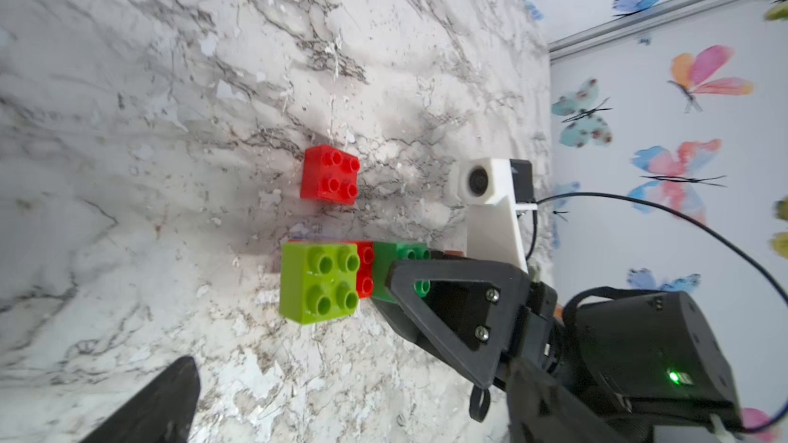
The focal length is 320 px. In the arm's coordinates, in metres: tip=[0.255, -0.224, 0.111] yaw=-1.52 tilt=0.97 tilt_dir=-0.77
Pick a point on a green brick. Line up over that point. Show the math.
Green brick: at (320, 268)
Spot straight below the gripper: (207, 312)
Error right in the image: about 0.024 m
Error up in the image: about 0.023 m
Image right, in the arm's axes = (cos(yaw), sin(yaw)) = (cos(-1.52), sin(-1.52)) = (0.051, -0.999)
Image up, in the arm's axes = (-sin(yaw), cos(yaw)) = (0.999, 0.051)
Move = error right * image right + error up * image up = 0.024 * (0.051, -0.999) + 0.023 * (0.999, 0.051) = (0.024, -0.023) m
Target = tip + move = (0.255, -0.224) + (0.024, -0.023) = (0.279, -0.247) m
Length of the move = sqrt(0.024^2 + (-0.023)^2) = 0.033 m
Lined up to begin with (within 0.02 m)? 0.033 >= 0.02, so no
